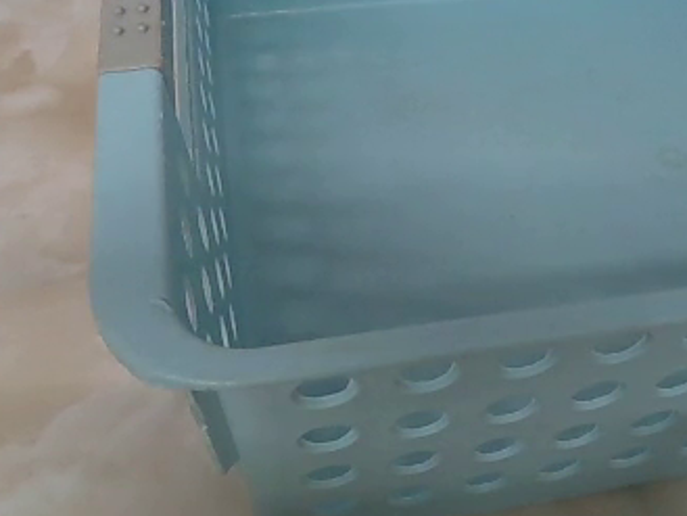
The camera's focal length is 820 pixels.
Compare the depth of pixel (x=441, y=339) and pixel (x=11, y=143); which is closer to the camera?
Pixel (x=441, y=339).

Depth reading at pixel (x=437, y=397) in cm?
12.5 centimetres.

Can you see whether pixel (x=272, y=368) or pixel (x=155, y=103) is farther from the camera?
Pixel (x=155, y=103).

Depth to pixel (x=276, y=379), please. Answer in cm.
10.6 centimetres.

